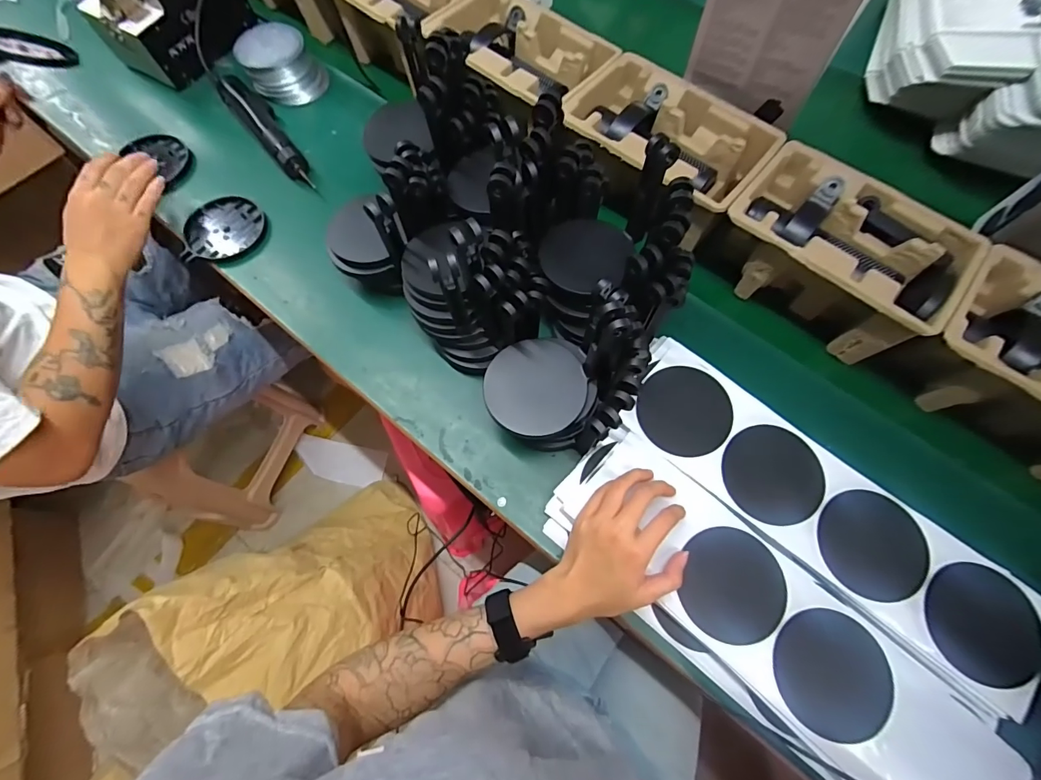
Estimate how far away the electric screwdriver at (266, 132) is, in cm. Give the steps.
Opposite edges: (218, 75), (316, 188)
True size parallel to the image plane: about 21.2 cm
Size in pixels = sqrt((316 - 218)^2 + (188 - 75)^2) = 150 px
Focal length: about 440 px
Distance = focal length * true size / size in pixels = 440 * 21.2 / 150 = 62.2 cm
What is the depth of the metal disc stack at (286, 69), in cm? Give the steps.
Opposite edges: (253, 26), (308, 103)
True size parallel to the image plane: about 14.4 cm
Size in pixels = sqrt((308 - 253)^2 + (103 - 26)^2) = 95 px
Distance = focal length * true size / size in pixels = 440 * 14.4 / 95 = 66.7 cm
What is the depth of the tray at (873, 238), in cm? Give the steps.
Opposite edges: (734, 201), (949, 318)
True size parallel to the image plane: about 27.7 cm
Size in pixels = sqrt((949 - 734)^2 + (318 - 201)^2) = 245 px
Distance = focal length * true size / size in pixels = 440 * 27.7 / 245 = 49.7 cm
